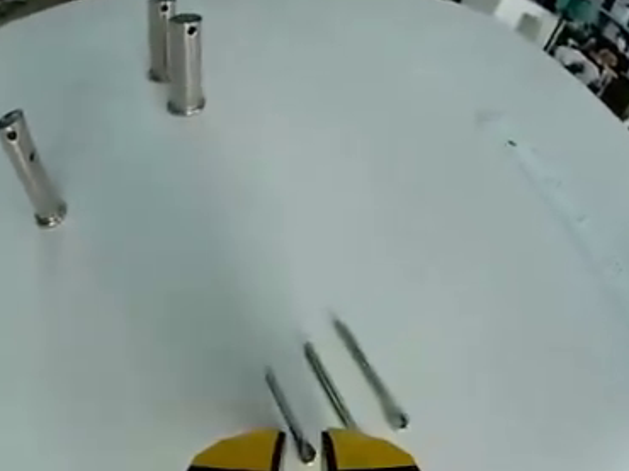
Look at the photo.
| d(point (226, 262), the table at (58, 417)) | 10.0 cm |
| the table at (58, 417) vs point (226, 262) closest | the table at (58, 417) |
| camera range to point (53, 313) | 12.4 cm |
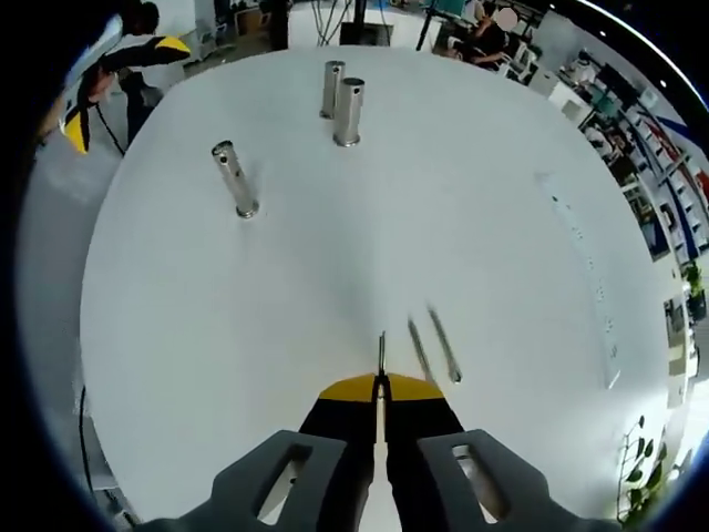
| d(the thin cotter pin at (382, 350), point (203, 433)) | 14.0 cm |
| point (203, 433) vs point (512, 170) closest | point (203, 433) |
| camera range to the thin cotter pin at (382, 350) | 14.1 cm |
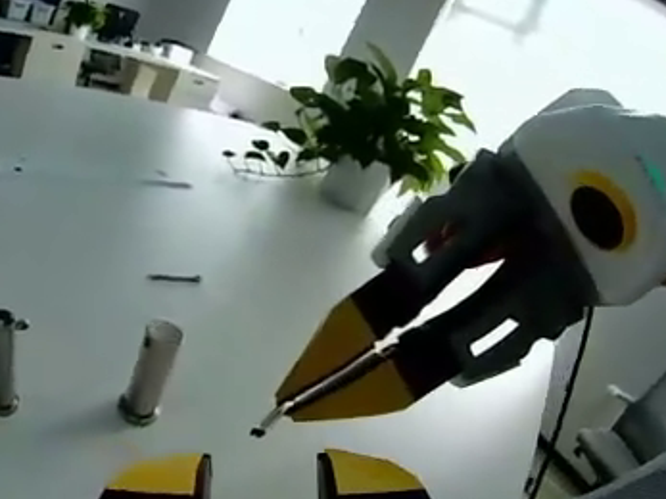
| d(the spare cotter pin at (173, 277), point (162, 10)) | 560.4 cm |
| the spare cotter pin at (173, 277) vs point (265, 112) closest | the spare cotter pin at (173, 277) |
| camera range to point (79, 110) | 66.1 cm |
